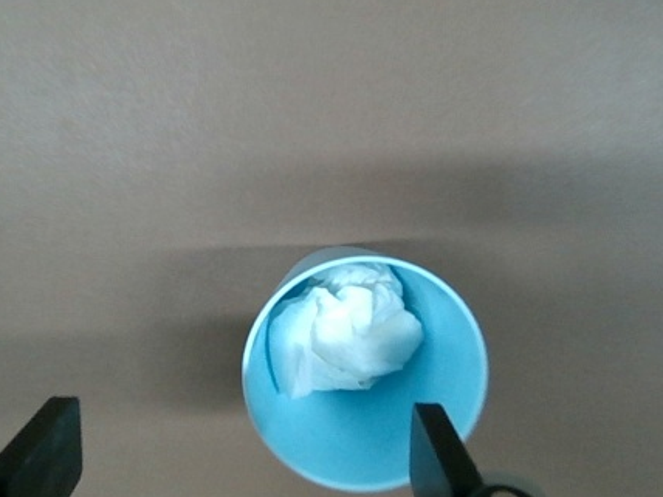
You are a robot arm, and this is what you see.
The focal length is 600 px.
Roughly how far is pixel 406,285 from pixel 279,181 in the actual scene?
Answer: Best guess: 2.8 inches.
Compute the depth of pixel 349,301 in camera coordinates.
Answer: 8.9 inches.
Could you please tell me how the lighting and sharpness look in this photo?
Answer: Rather dim, with soft shadows and slight blur.
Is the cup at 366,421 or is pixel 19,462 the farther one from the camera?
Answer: The cup at 366,421 lies farther out.
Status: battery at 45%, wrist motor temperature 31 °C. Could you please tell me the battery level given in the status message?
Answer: 45%
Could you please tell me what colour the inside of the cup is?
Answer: The inside of the cup is light blue.
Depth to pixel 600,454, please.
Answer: Depth: 11.6 inches.
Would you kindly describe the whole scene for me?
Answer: A light blue cup with a crumpled white wad inside sits on a plain greyish-brown surface. Two dark gripper fingers reach in from the bottom edge, and soft shadows fall across the surface.
